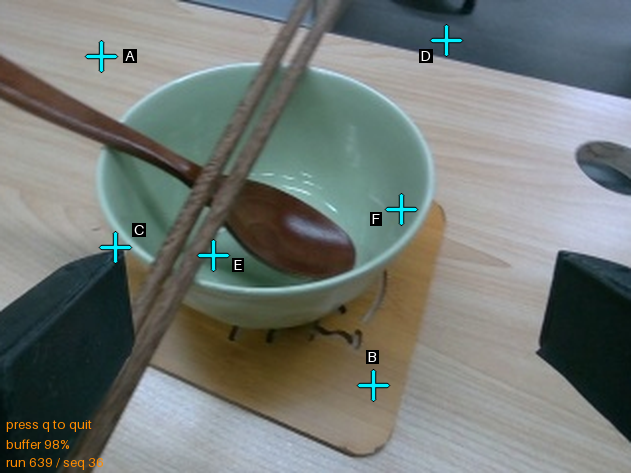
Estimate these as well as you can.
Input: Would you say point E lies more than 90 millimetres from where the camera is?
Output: yes
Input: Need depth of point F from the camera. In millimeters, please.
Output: 172 millimetres
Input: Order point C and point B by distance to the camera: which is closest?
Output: point B
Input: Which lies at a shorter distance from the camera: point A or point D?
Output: point A
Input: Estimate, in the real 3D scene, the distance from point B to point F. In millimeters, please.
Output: 72 millimetres
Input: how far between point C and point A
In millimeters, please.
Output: 186 millimetres
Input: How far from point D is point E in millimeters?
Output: 1623 millimetres
